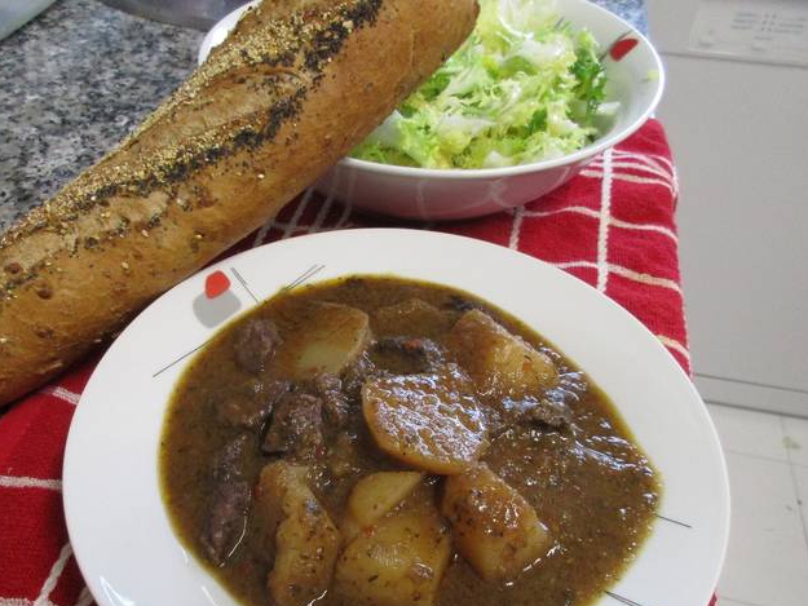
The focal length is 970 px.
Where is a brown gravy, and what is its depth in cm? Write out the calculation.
Position in the image: (517, 451)
Endpoints: (164, 432), (641, 540)
Size in the image = sqrt((641 - 164)**2 + (540 - 432)**2) = 489 px
Real size ~ 16.5 cm
Distance from the camera = focal length * real size / size in the image = 970 * 16.5 / 489 = 32.7 cm
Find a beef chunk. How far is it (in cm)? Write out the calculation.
Position in the image: (228, 500)
Endpoints: (217, 564), (242, 434)
Size in the image = sqrt((242 - 217)**2 + (564 - 434)**2) = 132 px
Real size ~ 4.4 cm
Distance from the camera = focal length * real size / size in the image = 970 * 4.4 / 132 = 32.3 cm
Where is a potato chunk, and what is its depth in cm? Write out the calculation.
Position in the image: (297, 538)
Endpoints: (286, 463), (308, 605)
Size in the image = sqrt((308 - 286)**2 + (605 - 463)**2) = 144 px
Real size ~ 4.6 cm
Distance from the camera = focal length * real size / size in the image = 970 * 4.6 / 144 = 31.0 cm
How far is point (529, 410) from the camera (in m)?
0.351
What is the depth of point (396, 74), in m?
0.405
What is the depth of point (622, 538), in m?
0.316
